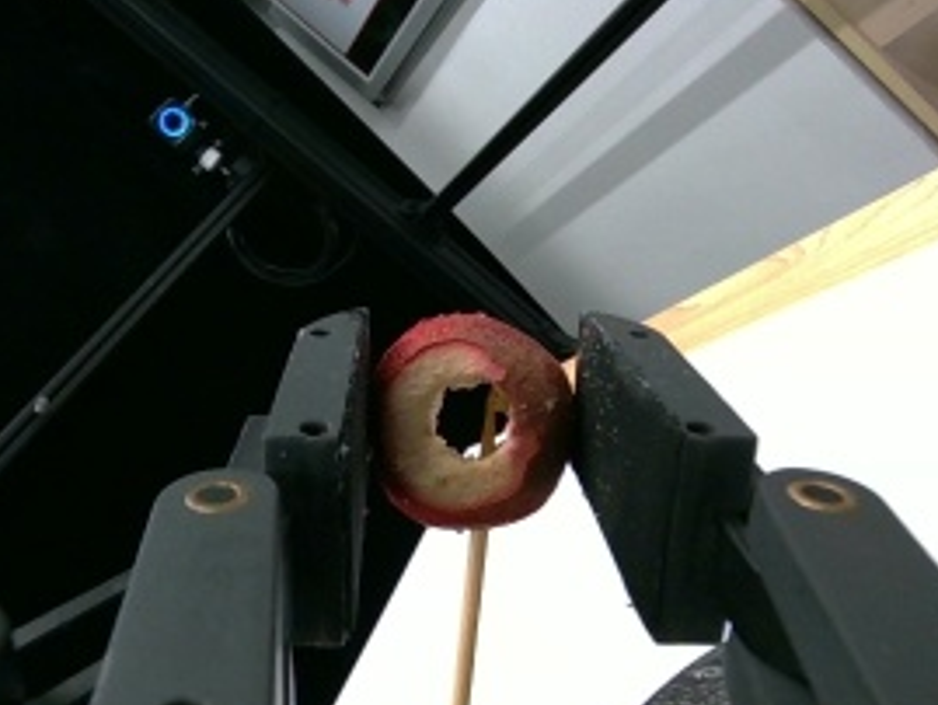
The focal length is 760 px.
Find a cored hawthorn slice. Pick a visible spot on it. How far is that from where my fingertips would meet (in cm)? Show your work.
Where the fingertips would meet: pixel (472, 381), depth: about 11.2 cm
Cored hawthorn slice: pixel (458, 350), depth: about 10.8 cm
Forward = object depth - fingertip depth = 10.8 - 11.2 = -0.4 cm
Right of the fingertips: about -0.2 cm
Down from the fingertips: about -0.5 cm
Distance = sqrt(forward^2 + right^2 + down^2) = sqrt((-0.4)^2 + (-0.2)^2 + (-0.5)^2) = 0.7 cm
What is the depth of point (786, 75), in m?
1.331
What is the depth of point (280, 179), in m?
1.562
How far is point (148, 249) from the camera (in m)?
1.423
